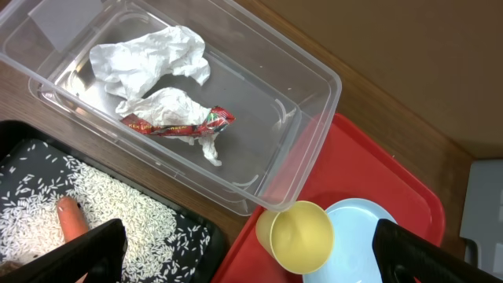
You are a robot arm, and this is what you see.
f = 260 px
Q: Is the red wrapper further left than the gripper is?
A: yes
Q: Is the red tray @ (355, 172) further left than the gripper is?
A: no
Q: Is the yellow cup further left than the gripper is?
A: no
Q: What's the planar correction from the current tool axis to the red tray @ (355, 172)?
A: right by 16.9 cm and down by 15.4 cm
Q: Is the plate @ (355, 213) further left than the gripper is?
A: no
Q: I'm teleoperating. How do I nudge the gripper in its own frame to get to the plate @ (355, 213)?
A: right by 16.2 cm, down by 20.1 cm and forward by 23.6 cm
